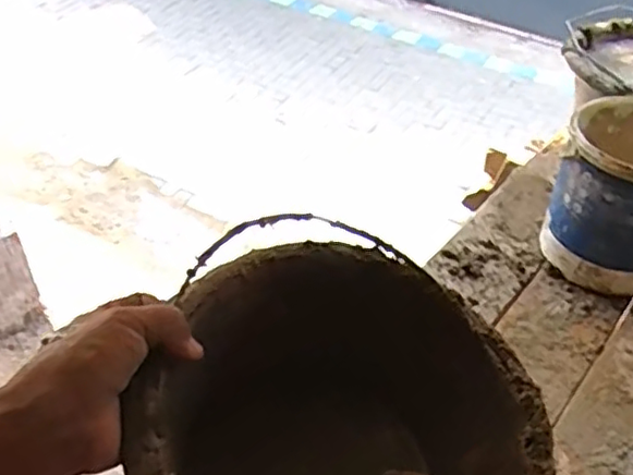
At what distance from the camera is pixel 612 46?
1.07 meters

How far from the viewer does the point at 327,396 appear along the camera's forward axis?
0.50 m

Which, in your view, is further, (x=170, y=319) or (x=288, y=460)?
(x=288, y=460)

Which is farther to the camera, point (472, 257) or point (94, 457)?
point (472, 257)

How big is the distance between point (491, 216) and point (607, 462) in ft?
1.24

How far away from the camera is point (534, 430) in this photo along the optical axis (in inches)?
16.49

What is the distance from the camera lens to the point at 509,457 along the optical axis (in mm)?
441

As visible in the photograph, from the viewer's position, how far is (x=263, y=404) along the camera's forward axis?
0.49 metres

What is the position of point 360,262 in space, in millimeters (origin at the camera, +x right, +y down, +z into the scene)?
(30, 17, 472)

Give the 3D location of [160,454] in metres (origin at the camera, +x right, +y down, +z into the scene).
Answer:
(-0.078, 0.109, 0.349)

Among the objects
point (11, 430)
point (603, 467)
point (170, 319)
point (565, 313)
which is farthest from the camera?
point (565, 313)

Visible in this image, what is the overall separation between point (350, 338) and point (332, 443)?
3.11 inches

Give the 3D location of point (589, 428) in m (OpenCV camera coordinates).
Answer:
(0.294, 0.206, 0.731)

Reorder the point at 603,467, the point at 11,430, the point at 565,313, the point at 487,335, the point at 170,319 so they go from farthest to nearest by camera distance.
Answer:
the point at 565,313
the point at 603,467
the point at 487,335
the point at 170,319
the point at 11,430

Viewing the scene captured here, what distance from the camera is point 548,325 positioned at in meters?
0.84

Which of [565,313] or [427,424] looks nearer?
[427,424]

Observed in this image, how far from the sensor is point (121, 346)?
0.35m

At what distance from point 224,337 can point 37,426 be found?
159 millimetres

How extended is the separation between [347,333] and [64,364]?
8.23 inches

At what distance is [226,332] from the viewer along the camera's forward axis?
466mm

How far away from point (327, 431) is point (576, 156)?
1.633 ft

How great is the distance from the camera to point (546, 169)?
1.05 meters
